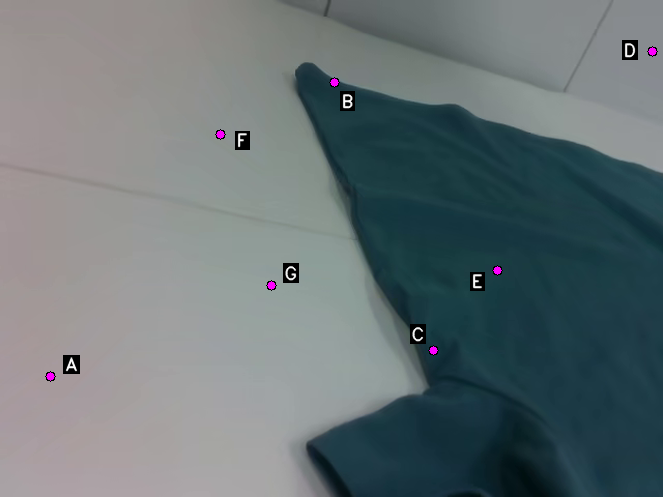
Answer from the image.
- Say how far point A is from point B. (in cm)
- Close to 44.5 centimetres.
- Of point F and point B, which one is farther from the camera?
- Looks like point B.
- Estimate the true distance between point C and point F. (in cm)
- 22.9 centimetres or so.
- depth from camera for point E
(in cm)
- It's roughly 40.0 centimetres from the lens.
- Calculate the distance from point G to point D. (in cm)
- approx 91.2 centimetres
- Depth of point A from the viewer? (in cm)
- Close to 22.5 centimetres.
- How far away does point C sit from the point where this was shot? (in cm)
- The depth is 30.3 centimetres.
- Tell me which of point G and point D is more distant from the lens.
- It's point D.
